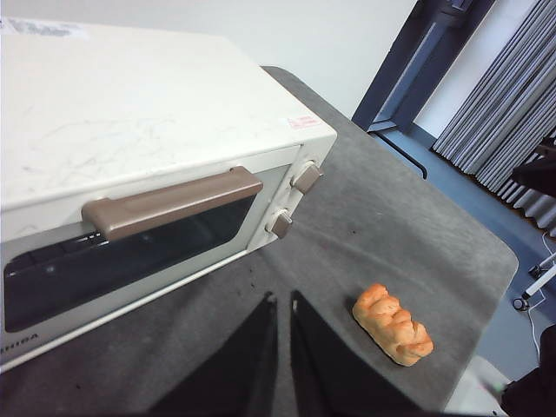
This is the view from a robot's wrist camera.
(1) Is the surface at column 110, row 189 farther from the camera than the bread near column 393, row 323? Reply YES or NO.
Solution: NO
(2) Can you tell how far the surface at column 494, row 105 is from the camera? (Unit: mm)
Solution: about 2864 millimeters
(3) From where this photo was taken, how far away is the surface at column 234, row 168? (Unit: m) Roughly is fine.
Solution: about 0.31 meters
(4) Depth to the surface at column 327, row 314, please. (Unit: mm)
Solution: about 506 millimeters
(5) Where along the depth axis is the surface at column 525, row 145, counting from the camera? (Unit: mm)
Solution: about 2810 millimeters
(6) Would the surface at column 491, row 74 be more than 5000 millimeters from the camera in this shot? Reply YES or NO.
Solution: NO
